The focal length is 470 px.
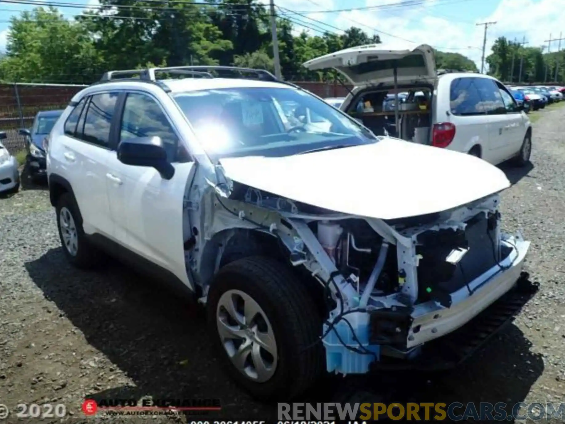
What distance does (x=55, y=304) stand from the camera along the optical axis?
4270 mm

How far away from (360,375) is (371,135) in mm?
2124

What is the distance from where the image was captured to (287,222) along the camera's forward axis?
2582 millimetres

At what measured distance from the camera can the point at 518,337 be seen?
338 centimetres

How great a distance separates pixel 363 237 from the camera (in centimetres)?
247

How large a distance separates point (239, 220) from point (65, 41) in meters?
44.0

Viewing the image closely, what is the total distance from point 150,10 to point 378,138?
3521 centimetres

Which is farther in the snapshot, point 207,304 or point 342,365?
point 207,304

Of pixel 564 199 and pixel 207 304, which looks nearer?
pixel 207 304

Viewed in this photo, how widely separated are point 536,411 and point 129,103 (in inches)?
139

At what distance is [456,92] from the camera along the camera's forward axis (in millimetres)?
6897

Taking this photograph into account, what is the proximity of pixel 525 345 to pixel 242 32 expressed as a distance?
58753 millimetres

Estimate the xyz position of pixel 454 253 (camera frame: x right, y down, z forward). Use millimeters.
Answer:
(878, 214, 2413)

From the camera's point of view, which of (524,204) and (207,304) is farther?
(524,204)

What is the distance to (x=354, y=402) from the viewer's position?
239 cm

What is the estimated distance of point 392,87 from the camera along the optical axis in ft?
22.9

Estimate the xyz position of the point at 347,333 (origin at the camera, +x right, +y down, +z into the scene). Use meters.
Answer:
(0.32, 0.60, 2.33)

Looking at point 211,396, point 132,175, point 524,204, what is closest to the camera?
point 211,396

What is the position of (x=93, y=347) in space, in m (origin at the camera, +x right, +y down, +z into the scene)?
(-1.41, 1.01, 3.53)

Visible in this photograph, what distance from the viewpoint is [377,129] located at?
7.48 meters

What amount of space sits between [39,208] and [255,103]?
19.2ft

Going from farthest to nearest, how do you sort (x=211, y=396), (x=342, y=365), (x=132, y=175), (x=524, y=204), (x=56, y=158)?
(x=524, y=204) > (x=56, y=158) > (x=132, y=175) > (x=211, y=396) > (x=342, y=365)

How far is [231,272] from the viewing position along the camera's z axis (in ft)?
8.83
